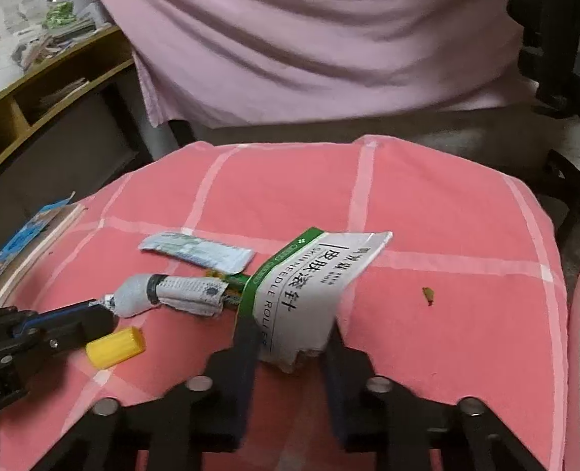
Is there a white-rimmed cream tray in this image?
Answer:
No
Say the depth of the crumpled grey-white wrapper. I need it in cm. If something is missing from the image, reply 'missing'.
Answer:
14.6 centimeters
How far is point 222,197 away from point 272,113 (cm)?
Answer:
76.8 centimeters
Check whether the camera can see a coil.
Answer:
No
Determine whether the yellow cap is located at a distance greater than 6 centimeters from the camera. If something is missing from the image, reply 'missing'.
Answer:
Yes
